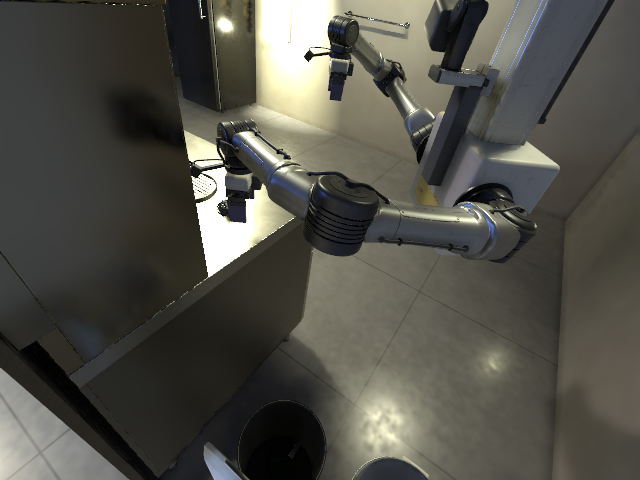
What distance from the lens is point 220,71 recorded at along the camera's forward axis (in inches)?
129.41

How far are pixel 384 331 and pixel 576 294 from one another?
117.1 centimetres

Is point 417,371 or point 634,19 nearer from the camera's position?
point 417,371

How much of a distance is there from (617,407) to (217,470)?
4.286 feet

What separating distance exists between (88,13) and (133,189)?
0.690ft

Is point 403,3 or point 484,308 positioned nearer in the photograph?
point 484,308

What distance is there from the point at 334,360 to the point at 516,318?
111.9cm

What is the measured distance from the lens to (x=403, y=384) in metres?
1.382

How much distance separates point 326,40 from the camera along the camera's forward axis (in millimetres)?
3062

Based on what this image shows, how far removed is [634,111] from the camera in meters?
2.105

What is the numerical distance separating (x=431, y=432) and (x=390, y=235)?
115.5cm

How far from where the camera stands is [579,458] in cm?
109.3

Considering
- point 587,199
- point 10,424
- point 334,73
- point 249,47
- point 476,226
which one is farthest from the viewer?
point 249,47

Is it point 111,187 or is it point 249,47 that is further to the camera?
point 249,47

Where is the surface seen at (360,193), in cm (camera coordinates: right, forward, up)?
(5.8, 43.8, 6.7)

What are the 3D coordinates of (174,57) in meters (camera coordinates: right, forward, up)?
(-2.051, 4.304, 2.573)

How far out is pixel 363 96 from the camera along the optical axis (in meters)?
3.127

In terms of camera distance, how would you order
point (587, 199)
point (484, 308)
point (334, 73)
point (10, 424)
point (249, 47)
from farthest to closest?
point (249, 47)
point (587, 199)
point (484, 308)
point (10, 424)
point (334, 73)

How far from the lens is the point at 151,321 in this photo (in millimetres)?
601

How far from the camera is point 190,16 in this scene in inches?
119.52

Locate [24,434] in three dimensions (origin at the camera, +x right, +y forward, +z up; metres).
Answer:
(-1.044, 1.078, -0.687)

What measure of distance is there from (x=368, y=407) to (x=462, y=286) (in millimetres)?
1009

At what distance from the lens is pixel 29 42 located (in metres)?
0.294
